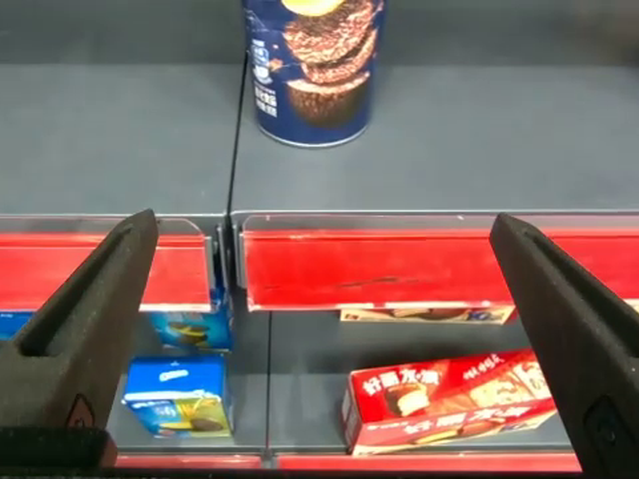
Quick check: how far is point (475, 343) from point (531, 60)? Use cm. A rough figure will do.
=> 38
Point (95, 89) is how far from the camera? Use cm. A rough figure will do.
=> 26
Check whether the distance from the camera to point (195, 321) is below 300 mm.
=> no
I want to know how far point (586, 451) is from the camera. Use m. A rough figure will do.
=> 0.09
